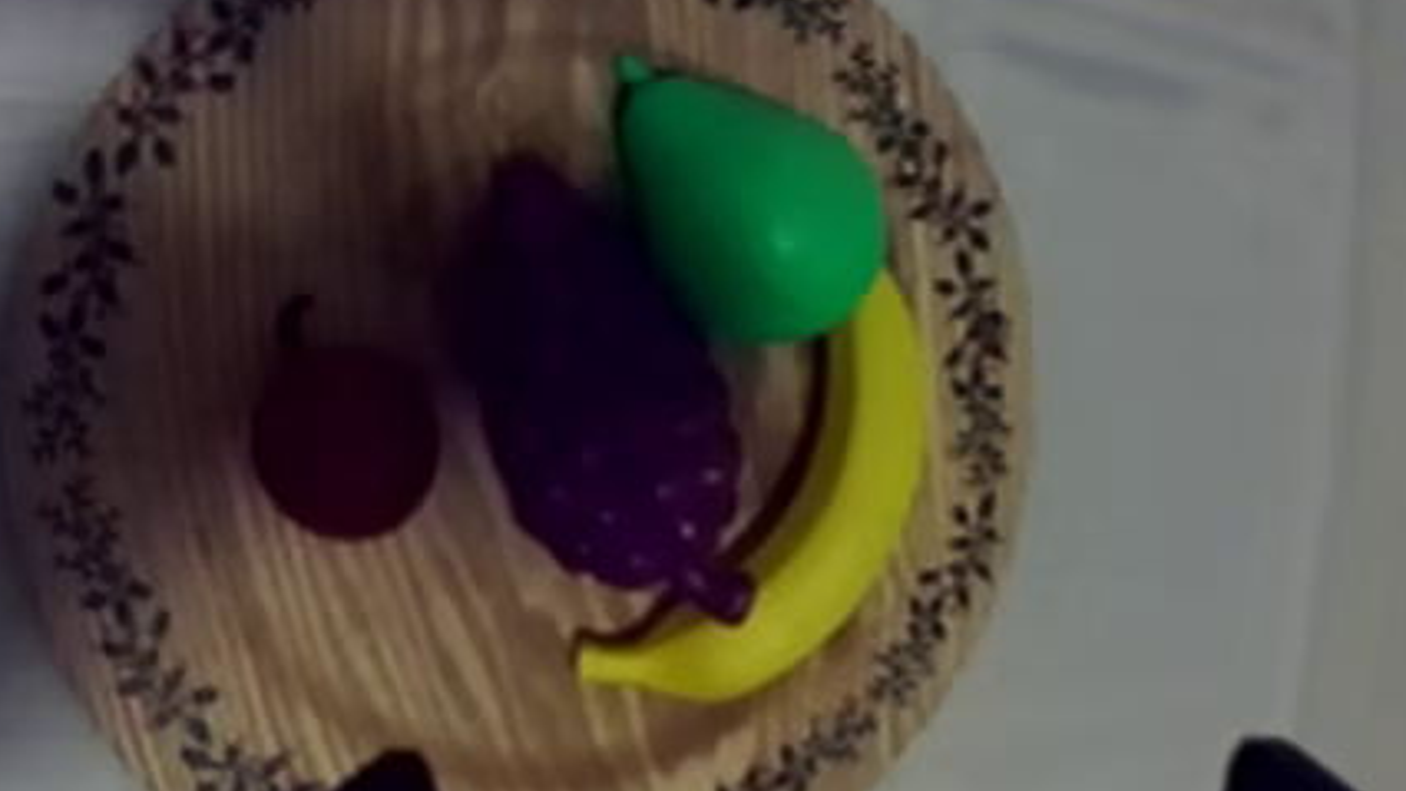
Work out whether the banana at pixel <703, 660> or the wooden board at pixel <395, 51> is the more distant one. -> The banana.
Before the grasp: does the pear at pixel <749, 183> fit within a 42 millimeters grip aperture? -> No.
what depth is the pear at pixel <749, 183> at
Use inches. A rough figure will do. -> Approx. 12 inches.
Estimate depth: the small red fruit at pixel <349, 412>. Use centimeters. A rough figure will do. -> Approx. 28 centimeters.
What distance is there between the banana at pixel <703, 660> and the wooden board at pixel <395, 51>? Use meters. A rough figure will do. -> Approx. 0.18 meters.
